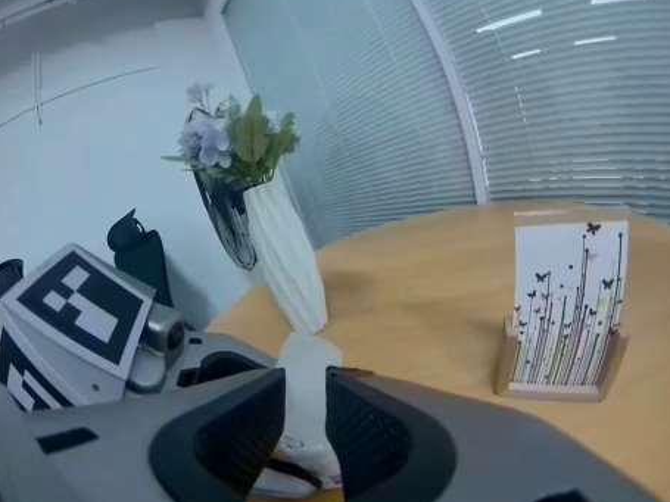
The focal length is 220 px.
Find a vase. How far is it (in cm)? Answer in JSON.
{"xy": [277, 230], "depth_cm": 25.7}
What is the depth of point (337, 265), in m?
0.52
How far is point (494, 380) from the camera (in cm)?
14.7
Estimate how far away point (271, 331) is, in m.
0.35
